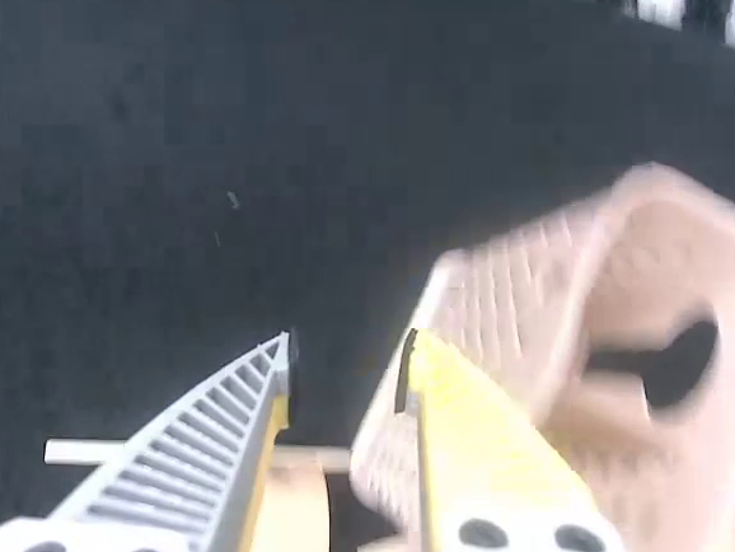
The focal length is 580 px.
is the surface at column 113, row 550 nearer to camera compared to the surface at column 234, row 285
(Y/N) Y
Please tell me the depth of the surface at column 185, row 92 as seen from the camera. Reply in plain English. About 0.338 m.
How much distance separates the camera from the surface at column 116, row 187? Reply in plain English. I'd estimate 0.324 m.
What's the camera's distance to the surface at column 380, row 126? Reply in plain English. Maybe 0.352 m.
